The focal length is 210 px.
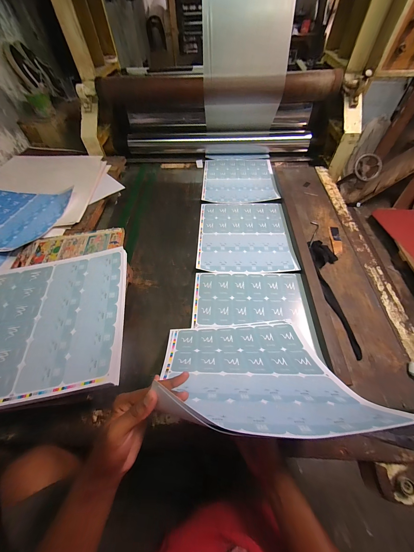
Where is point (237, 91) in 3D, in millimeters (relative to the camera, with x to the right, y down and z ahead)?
(138, -842, 973)

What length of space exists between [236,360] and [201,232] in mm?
538

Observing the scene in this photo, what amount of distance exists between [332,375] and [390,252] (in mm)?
1782

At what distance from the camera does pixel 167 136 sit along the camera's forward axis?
1.203 meters

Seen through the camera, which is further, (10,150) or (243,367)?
(10,150)

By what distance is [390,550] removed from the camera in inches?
32.78

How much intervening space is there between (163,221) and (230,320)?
1.660ft

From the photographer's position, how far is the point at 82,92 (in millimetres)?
967

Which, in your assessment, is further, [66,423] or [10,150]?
[10,150]

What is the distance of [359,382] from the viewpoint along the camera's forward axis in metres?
0.542

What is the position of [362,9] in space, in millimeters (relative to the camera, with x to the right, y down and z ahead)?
(657, -1127, 899)

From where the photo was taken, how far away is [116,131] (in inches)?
46.68

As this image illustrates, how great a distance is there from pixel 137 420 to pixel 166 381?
0.077m

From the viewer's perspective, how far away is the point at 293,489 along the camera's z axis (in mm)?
357

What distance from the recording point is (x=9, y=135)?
1096 mm

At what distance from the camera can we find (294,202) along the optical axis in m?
0.934

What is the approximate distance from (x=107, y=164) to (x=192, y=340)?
96.2cm

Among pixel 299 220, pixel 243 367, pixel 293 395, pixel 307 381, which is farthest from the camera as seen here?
pixel 299 220

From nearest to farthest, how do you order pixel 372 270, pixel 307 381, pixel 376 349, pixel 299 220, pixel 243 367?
pixel 307 381 < pixel 243 367 < pixel 376 349 < pixel 372 270 < pixel 299 220

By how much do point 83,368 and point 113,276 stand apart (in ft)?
0.747

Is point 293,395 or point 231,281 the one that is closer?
point 293,395

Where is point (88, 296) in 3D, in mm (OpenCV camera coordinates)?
(-299, 51, 535)

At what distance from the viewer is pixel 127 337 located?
0.608 meters
